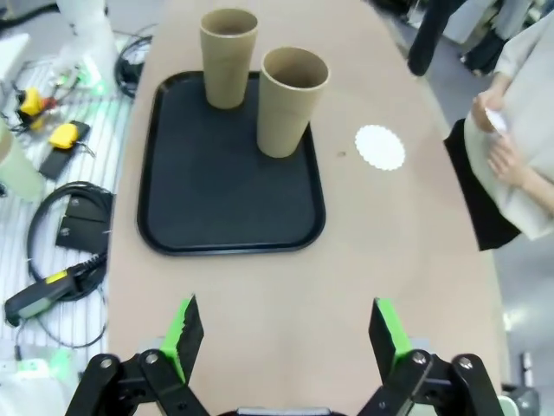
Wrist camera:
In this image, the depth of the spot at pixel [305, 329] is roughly 39 cm.
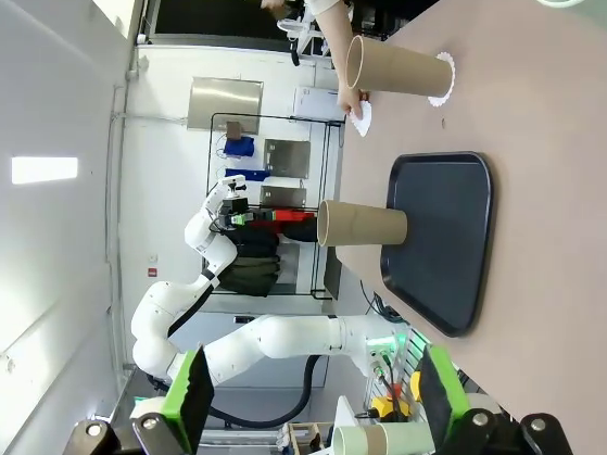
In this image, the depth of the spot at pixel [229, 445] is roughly 337 cm.
